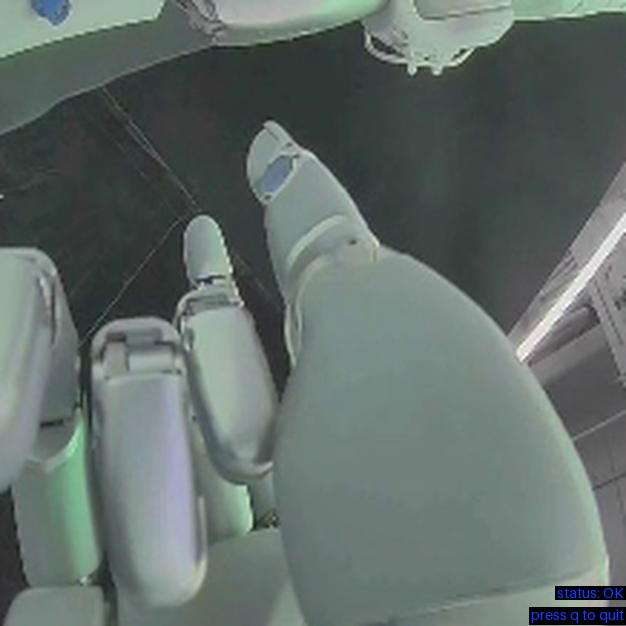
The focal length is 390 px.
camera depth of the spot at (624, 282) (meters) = 2.5
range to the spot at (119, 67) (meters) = 0.3
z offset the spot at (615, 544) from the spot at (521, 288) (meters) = 0.6
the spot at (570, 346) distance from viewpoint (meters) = 2.4
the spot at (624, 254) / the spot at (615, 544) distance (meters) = 2.0
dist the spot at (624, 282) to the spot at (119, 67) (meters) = 3.4
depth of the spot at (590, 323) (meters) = 2.4
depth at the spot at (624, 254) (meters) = 2.7
